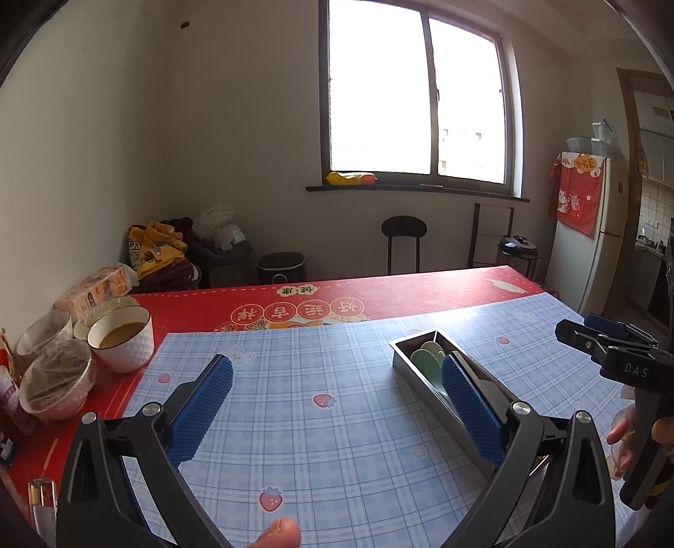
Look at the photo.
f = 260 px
(1) Any idea how far the spot at (461, 448) is from the spot at (353, 355)? Report lengths in m. Number only.
Solution: 0.23
(2) Give me the depth of the spot at (344, 210). Report lengths in m. Number only.
Solution: 1.33
(3) Tell me how far it is between the spot at (344, 210) and the spot at (251, 143). Report lengths in m. Number only.
Solution: 0.60
(4) how far away is the spot at (297, 261) from the spot at (466, 108)
Report lengths in m. Number only.
Solution: 1.51
